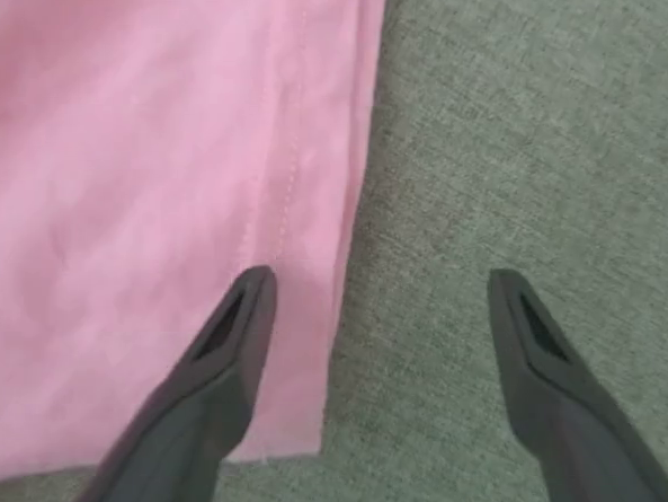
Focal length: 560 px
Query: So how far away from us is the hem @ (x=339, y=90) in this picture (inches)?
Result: 4.5in
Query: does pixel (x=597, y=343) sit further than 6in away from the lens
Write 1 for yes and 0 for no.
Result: 0
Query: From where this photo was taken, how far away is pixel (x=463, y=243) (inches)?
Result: 4.9in
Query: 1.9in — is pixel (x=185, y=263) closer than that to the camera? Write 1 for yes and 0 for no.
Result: 0
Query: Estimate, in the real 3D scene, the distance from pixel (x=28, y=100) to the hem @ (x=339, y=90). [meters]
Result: 0.062m
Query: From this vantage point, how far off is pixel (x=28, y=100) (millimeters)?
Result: 114mm
